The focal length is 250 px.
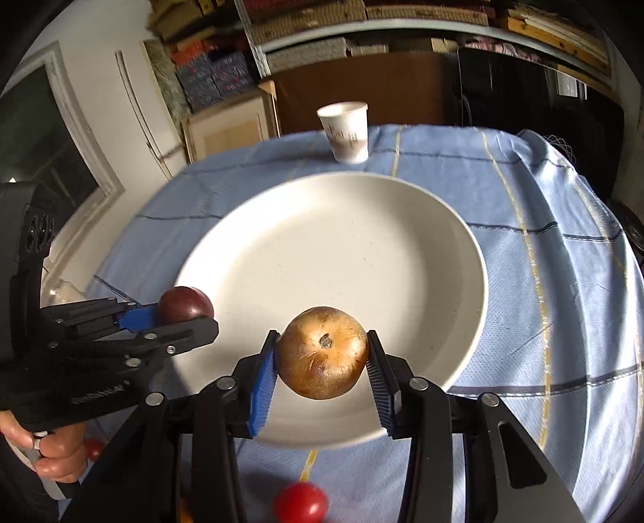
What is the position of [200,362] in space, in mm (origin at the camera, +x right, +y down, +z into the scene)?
(-94, 67, 164)

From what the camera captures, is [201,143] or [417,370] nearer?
[417,370]

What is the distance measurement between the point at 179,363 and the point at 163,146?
153.7 centimetres

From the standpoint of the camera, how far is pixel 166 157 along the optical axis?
1158 millimetres

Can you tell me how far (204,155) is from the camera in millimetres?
1230

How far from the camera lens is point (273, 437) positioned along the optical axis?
0.11 metres

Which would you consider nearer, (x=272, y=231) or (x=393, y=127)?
(x=272, y=231)

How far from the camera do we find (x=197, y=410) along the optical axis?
6.2 centimetres

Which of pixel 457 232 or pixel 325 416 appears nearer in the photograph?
pixel 325 416

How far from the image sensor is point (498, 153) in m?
0.30

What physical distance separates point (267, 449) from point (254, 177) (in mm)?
387

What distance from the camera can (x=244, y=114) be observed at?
3.382 feet

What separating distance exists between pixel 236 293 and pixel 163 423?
0.567ft

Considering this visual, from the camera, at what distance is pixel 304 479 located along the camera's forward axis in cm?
11.6

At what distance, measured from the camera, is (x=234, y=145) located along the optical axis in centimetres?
115.1

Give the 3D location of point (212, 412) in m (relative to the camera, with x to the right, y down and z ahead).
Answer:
(-0.034, 0.042, 0.062)

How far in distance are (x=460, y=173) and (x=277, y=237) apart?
25.2 cm

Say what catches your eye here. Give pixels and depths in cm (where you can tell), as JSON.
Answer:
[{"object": "plate", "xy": [341, 249], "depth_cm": 22.6}, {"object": "small red fruit", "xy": [300, 500]}, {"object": "white paper cup", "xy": [346, 130], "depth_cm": 30.1}, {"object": "brown round fruit", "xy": [322, 352], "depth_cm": 9.9}]
